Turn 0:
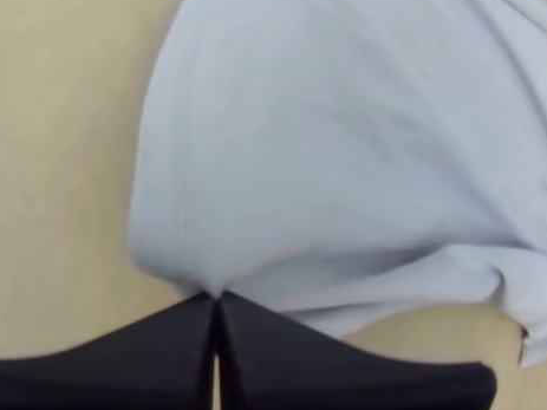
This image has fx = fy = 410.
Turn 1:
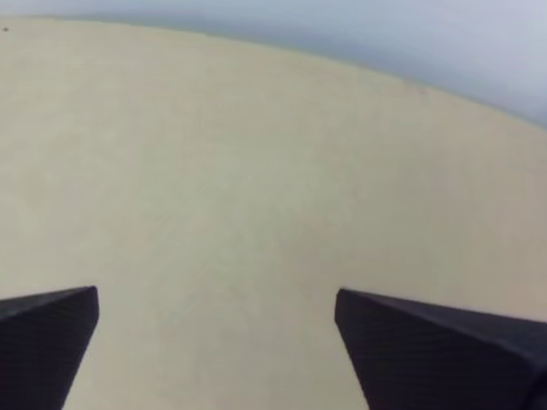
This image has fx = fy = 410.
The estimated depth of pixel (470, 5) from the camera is 464 mm.
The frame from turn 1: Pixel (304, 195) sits 417 mm from the camera.
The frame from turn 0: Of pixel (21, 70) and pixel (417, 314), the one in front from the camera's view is pixel (21, 70).
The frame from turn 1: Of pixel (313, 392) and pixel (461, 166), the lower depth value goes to pixel (313, 392).
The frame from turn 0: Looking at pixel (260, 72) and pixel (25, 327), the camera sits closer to pixel (25, 327).
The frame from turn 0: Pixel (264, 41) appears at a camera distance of 252 mm.
